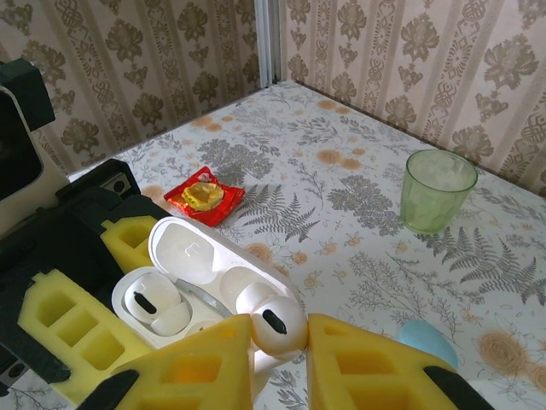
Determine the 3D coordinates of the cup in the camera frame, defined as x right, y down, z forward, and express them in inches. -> (8.5, -1.3, 17.1)
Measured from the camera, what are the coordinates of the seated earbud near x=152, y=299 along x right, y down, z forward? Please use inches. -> (-1.5, 1.2, 4.1)
